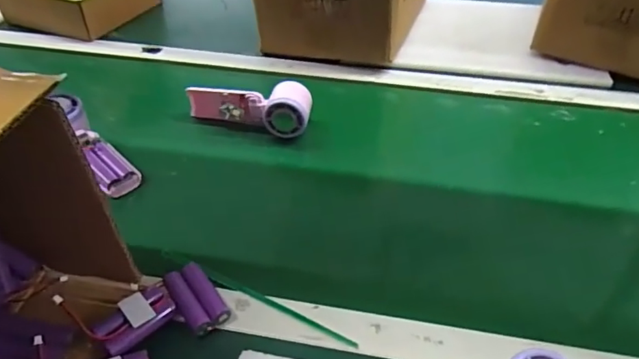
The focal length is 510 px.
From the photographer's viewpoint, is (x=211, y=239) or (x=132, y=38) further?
(x=132, y=38)

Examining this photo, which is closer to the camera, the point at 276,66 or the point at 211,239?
the point at 211,239

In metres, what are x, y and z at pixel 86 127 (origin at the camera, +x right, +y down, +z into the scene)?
(-0.292, -0.065, 0.643)

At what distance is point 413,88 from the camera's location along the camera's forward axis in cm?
76.2

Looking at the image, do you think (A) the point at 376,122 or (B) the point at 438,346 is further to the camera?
(A) the point at 376,122

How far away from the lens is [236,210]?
58.3cm

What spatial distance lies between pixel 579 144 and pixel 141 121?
0.59 m

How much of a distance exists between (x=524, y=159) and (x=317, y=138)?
0.898 ft

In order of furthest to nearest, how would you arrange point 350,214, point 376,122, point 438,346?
point 376,122, point 350,214, point 438,346

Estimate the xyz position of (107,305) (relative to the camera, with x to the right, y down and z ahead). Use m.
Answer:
(-0.179, 0.107, 0.430)

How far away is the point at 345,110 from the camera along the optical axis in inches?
27.93

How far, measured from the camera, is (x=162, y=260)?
520mm

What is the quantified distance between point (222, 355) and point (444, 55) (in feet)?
1.95

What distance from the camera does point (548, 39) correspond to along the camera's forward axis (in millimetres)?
785

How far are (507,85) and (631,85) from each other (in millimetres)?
169

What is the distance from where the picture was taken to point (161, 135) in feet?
2.21

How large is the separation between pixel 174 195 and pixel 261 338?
0.22 m

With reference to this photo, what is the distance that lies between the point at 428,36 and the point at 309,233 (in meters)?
0.43

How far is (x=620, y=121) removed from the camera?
699mm

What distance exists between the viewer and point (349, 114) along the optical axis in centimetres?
70.4

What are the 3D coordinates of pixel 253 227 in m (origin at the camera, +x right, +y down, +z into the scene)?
(-0.075, 0.055, 0.577)

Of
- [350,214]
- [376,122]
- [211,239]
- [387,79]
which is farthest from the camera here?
[387,79]

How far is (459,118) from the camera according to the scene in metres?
0.71
